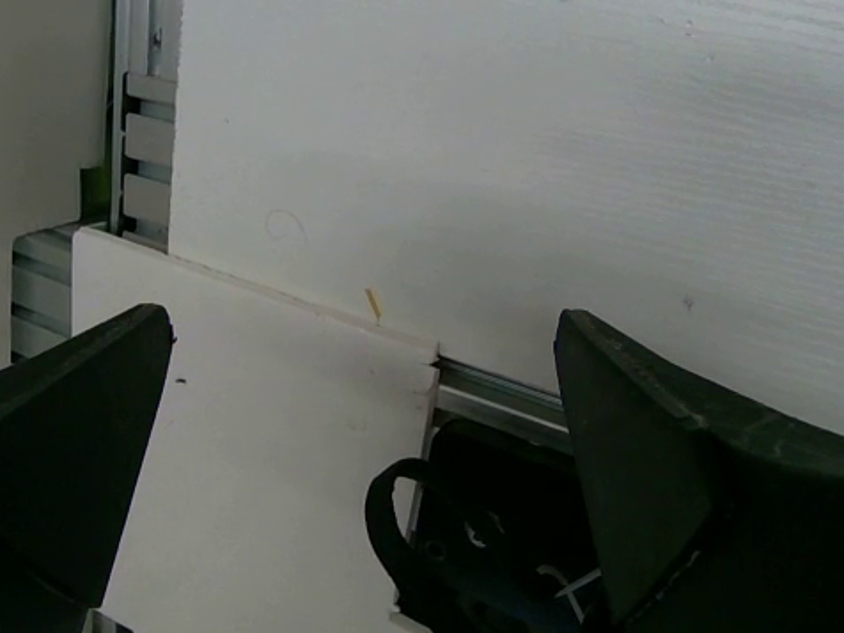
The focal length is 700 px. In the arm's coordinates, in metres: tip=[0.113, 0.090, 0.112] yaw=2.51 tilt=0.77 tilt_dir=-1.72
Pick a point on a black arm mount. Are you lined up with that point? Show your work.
Black arm mount: at (539, 557)
Going straight down, the gripper lands at: (495, 231)
Gap right in the picture ~ 0.023 m
Gap up in the picture ~ -0.122 m
Picture right, in the arm's axes = (cos(yaw), sin(yaw)) = (cos(2.51), sin(2.51)) = (-0.807, 0.590)
Picture up, in the arm's axes = (-sin(yaw), cos(yaw)) = (-0.590, -0.807)
Move = gap right * picture right + gap up * picture up = 0.023 * (-0.807, 0.590) + (-0.122) * (-0.590, -0.807) = (0.053, 0.112) m
Target = tip + move = (0.113, 0.090) + (0.053, 0.112) = (0.166, 0.202) m
Distance to move = sqrt(0.053**2 + 0.112**2) = 0.124 m
Lined up (within 0.02 m)? 0.124 >= 0.02, so no
